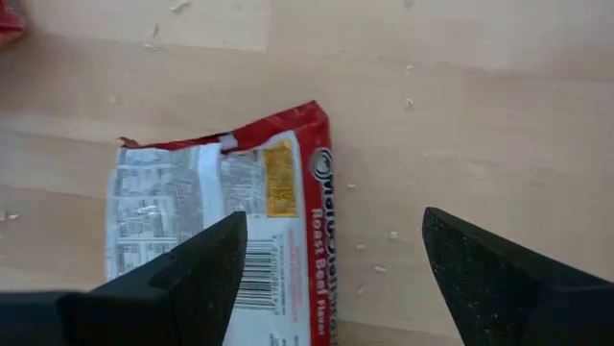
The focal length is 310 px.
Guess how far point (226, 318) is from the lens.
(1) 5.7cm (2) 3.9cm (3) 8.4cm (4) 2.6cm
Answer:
(3)
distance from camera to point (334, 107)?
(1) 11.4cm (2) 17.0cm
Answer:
(2)
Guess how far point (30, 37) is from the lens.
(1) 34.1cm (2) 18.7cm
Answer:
(2)
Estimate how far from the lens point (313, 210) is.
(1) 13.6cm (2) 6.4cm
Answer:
(1)
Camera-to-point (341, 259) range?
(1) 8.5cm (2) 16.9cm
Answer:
(2)
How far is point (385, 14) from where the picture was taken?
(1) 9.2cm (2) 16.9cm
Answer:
(2)
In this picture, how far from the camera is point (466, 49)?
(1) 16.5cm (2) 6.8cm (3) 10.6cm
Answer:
(1)
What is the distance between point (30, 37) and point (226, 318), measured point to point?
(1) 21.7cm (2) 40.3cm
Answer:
(1)
